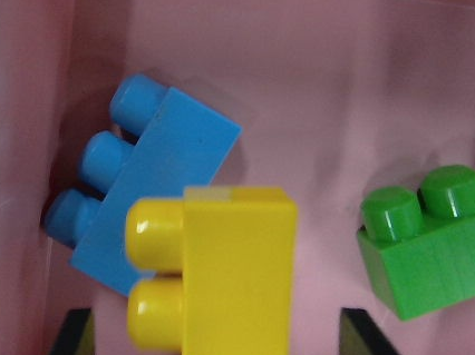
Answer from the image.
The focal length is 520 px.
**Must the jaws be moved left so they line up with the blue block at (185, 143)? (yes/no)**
Yes.

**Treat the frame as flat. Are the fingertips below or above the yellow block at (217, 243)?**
Below.

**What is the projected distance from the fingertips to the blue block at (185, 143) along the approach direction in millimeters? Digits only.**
81

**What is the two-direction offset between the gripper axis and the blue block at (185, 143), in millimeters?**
12 to the left, then 47 up

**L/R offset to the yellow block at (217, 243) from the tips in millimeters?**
1 to the left

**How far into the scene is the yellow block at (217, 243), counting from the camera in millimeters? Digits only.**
167

